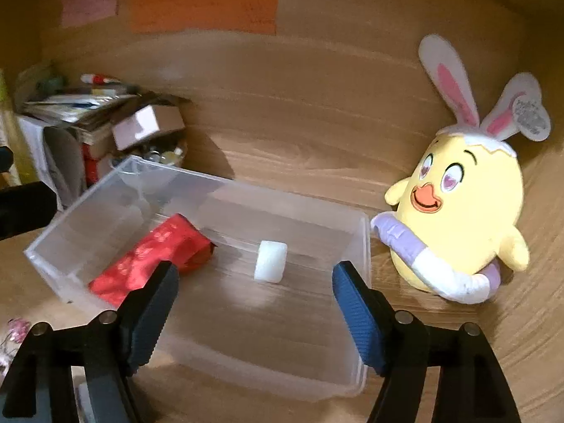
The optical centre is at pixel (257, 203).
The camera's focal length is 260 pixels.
**Question:** Please state where the yellow bunny plush is relative to the camera as three numbers (x, y, z) in centimeters, using axes x right, y down, z forward.
**Answer:** 18.0, 0.6, 16.7

**Question:** Compute the position of the red packet relative to the camera in centimeters. Axis convention: x right, y down, z forward.
**Answer:** -10.4, 5.5, 23.2

**Question:** Report the vector from the camera to the white tape roll as three numbers in centimeters, with axes x right, y down, z forward.
**Answer:** 1.5, 5.4, 22.9

